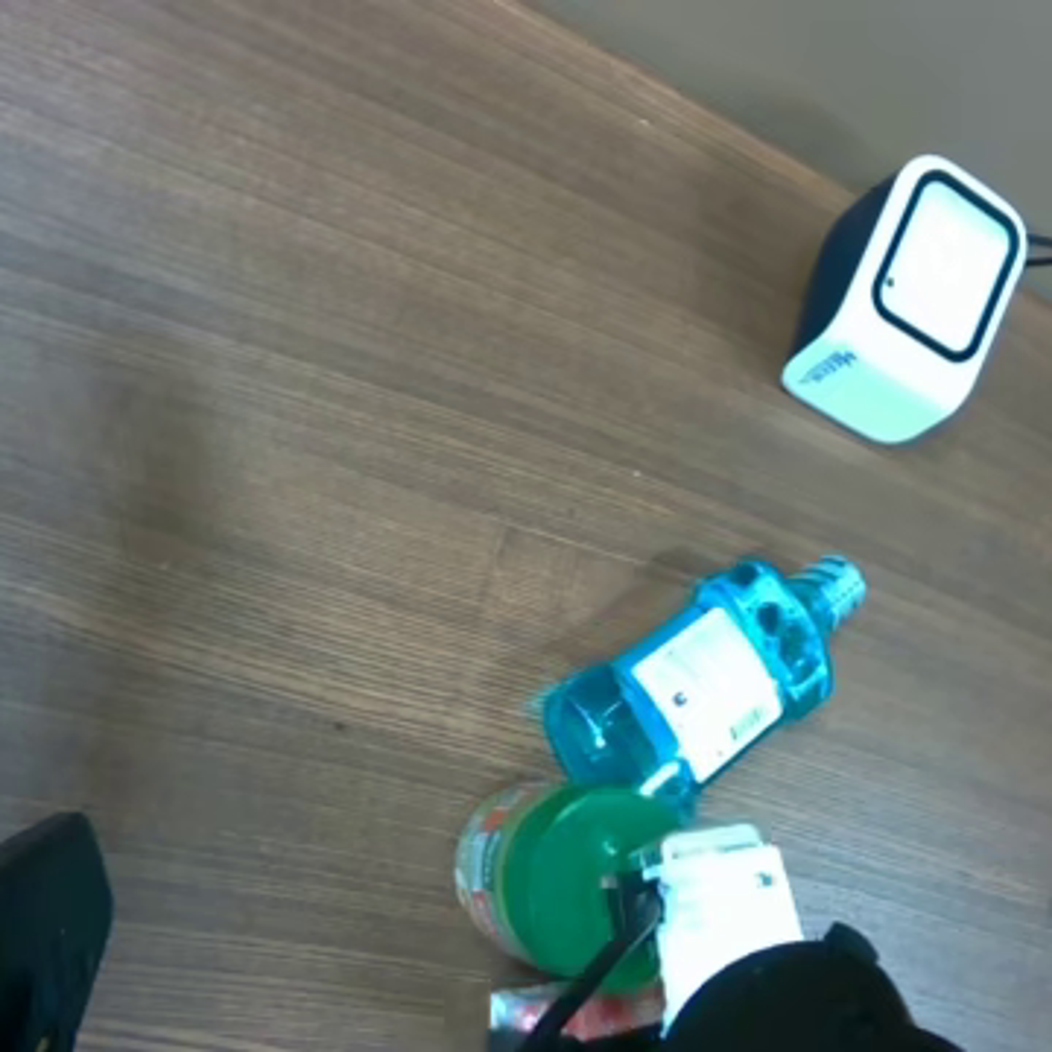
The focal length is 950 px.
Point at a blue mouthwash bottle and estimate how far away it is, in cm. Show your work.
Position in the image: (664, 711)
Edges: (673, 617), (759, 738)
Span in pixels = √((759 − 673)² + (738 − 617)²) = 148 px
Actual span ≈ 6.7 cm
Depth = focal length × actual span / span in pixels = 950 × 6.7 / 148 = 43.0 cm
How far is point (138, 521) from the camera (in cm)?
36.5
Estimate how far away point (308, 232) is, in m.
0.423
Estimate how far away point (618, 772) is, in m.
0.392
